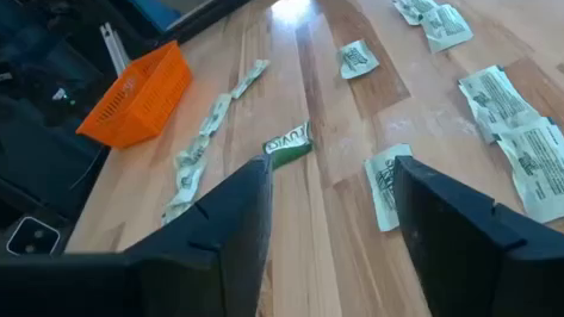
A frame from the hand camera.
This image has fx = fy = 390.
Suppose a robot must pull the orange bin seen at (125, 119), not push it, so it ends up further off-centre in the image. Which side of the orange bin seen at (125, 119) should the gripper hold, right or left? Left.
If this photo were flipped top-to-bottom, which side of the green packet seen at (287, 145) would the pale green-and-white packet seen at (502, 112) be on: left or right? Right.
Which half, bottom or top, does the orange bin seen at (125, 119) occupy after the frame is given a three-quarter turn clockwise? Bottom.
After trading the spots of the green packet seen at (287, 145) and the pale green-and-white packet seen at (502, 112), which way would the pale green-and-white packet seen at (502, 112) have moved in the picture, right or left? Left.
